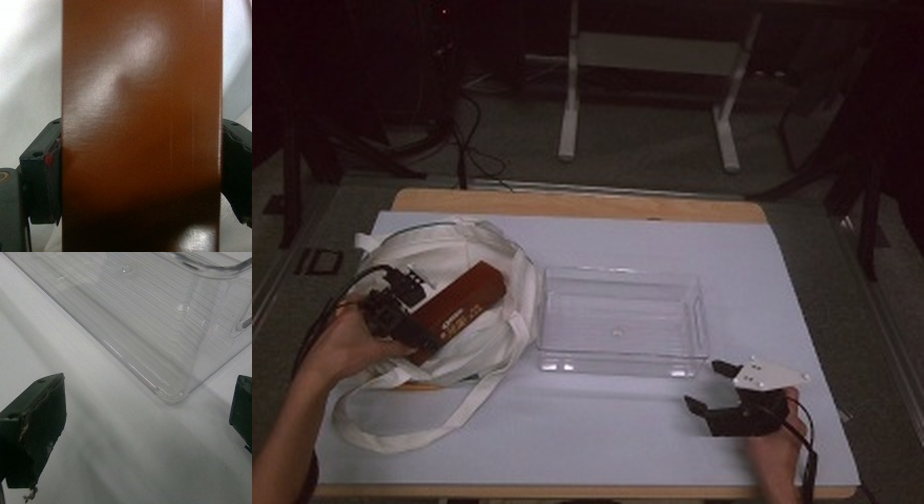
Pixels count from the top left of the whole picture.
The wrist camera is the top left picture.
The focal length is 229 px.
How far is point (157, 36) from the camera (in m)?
0.07
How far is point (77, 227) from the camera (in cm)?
7.8
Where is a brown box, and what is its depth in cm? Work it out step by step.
Location: (141, 105)
Opposite edges: (63, 126), (221, 126)
Size in pixels = 221 - 63 = 158 px
Real size: about 5.3 cm
Depth = focal length * real size / size in pixels = 229 * 5.3 / 158 = 7.7 cm
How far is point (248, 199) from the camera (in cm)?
7.3
